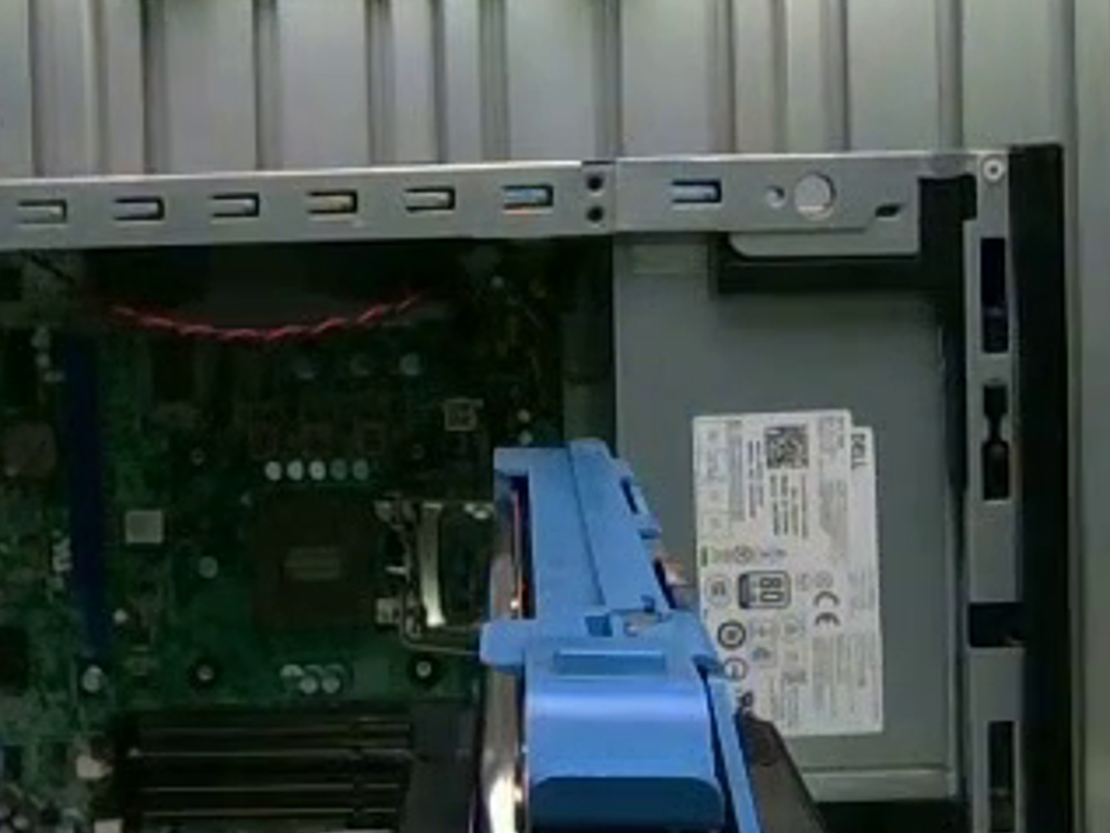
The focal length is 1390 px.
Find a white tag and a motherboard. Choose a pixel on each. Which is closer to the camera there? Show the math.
White tag: pixel (786, 481), depth ≈ 32.6 cm
Motherboard: pixel (180, 512), depth ≈ 47.0 cm
Depths: 32.6 < 47.0
Closer: white tag
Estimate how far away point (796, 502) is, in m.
0.326
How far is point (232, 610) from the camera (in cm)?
47.1
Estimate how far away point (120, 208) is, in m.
0.314
